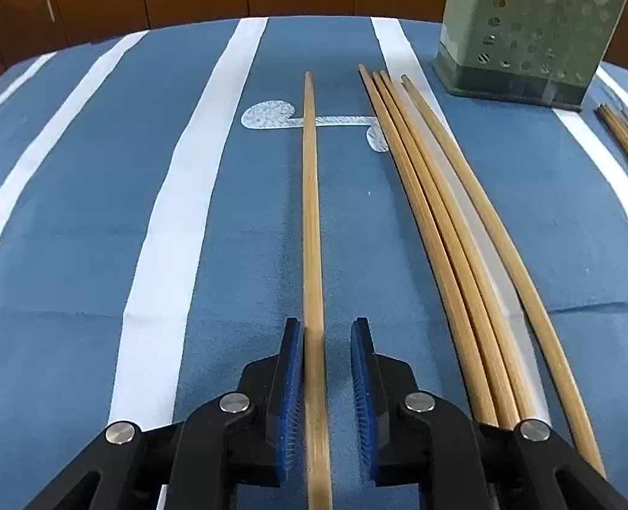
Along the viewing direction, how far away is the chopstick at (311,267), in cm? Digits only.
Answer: 14.7
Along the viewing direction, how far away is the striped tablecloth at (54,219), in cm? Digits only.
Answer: 16.6
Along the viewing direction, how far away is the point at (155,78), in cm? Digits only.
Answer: 25.1
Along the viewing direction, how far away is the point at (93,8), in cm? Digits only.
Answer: 99.2
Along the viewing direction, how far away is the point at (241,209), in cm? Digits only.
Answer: 16.9
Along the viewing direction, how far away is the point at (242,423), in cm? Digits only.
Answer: 7.5
